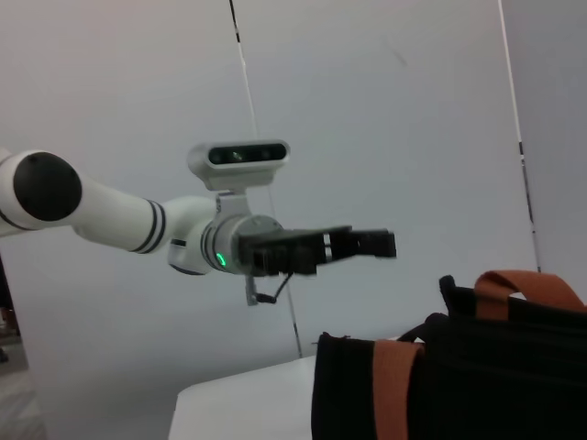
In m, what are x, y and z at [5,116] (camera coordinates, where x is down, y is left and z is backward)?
(-0.145, 0.408, -0.775)

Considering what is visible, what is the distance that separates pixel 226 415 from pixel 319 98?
18.24 inches

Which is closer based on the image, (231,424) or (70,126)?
(231,424)

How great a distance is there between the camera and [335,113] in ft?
2.745

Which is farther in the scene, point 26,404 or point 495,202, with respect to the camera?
point 26,404

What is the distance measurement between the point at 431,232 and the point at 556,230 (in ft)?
0.592

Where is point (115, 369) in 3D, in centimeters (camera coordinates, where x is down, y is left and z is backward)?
(22.4, 27.8, -84.3)

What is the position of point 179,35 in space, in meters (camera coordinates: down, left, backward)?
(-0.265, 0.172, -0.795)

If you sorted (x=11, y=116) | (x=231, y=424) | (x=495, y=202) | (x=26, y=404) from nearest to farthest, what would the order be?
(x=231, y=424), (x=11, y=116), (x=495, y=202), (x=26, y=404)

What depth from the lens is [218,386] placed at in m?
0.792

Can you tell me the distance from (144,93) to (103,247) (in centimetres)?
23.2

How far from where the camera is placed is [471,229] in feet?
2.902

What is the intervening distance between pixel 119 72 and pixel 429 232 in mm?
519

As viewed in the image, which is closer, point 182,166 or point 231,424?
point 231,424

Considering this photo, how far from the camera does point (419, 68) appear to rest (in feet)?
2.776

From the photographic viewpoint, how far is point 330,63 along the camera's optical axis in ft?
2.716

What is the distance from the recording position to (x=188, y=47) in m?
0.799

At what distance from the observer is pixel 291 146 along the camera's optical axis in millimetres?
833

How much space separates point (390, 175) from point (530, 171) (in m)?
0.220

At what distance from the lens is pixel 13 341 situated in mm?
4697

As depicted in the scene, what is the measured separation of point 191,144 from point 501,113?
478 millimetres

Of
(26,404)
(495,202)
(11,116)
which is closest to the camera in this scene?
(11,116)

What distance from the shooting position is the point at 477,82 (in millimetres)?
860
